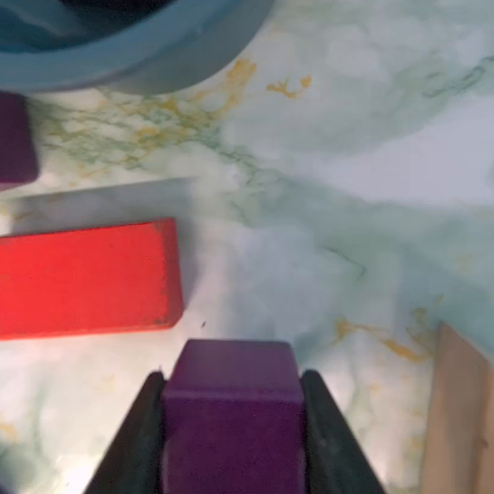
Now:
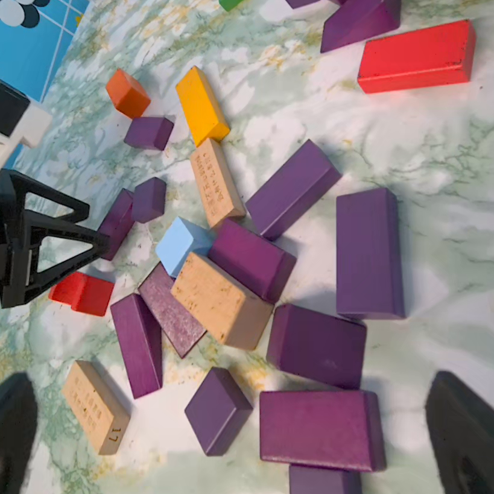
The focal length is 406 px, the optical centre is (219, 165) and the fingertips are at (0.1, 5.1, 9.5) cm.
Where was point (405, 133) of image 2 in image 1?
[104, 410]
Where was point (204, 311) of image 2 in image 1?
out of view
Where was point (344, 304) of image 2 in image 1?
out of view
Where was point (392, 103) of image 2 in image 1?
[67, 348]
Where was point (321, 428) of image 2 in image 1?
out of view
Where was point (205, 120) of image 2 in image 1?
out of view
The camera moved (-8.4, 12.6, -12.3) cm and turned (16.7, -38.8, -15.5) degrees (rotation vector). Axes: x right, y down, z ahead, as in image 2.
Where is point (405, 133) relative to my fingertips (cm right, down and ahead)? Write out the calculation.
In image 1: (104, 410)
Lens distortion: small
Corrected for the turn = (104, 410) rotated by (-16.7, 38.8, 15.5) degrees = (297, 594)
Shift in y = 594 - 133 = 461 px
Pixels from centre = 594 - 165 = 429 px
Depth = (focal length * move down - pixels from centre * move ahead) / shift = (406 * 12.6 - 429 * (-12.3)) / 461 = (5115.6 - (-5276.7)) / 461 = 10392.3 / 461 = 22.5 cm
Right of the camera ~ 10.3 cm
Down from the camera ~ -1.6 cm
Offset = (right, down, depth) - fingertips = (10.3, -1.6, 22.5) - (0.1, 5.1, 9.5) = (10.2, -6.7, 13.0) cm
Would the fingertips close on that exact spot? no
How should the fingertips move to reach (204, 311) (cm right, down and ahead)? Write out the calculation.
In image 1: out of view, so can't triangulate
Depth by eye ~ 23.5 cm
Right of the camera ~ -0.8 cm
Down from the camera ~ 7.9 cm
Offset = (right, down, depth) - fingertips = (-0.8, 7.9, 23.5) - (0.1, 5.1, 9.5) = (-0.9, 2.8, 14.0) cm
Would the fingertips close on that exact spot? no
